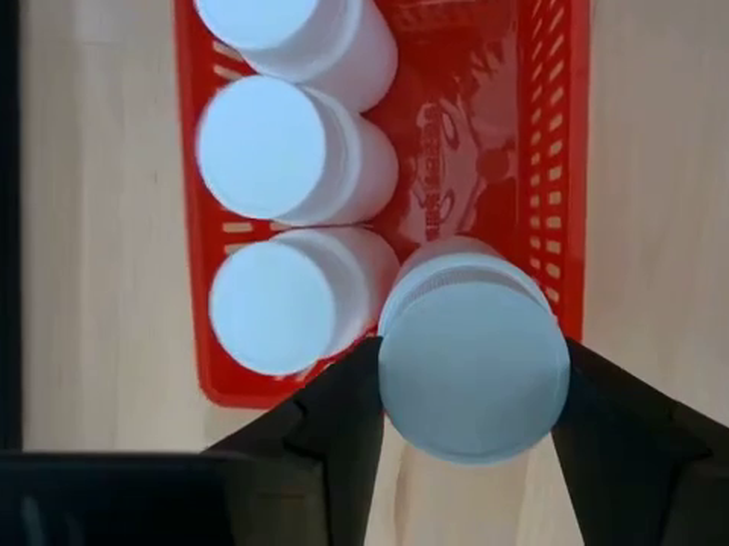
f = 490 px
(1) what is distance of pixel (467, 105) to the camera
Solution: around 17.7 cm
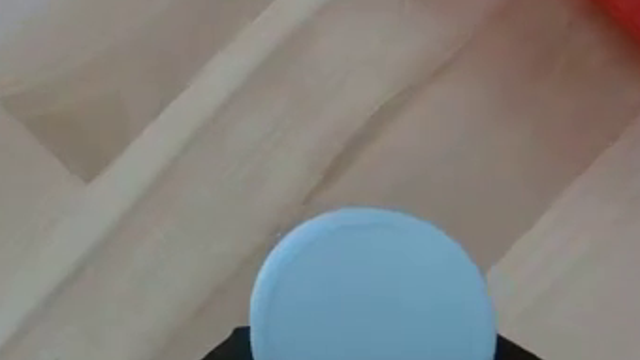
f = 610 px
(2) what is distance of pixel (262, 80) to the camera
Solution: around 16.8 cm
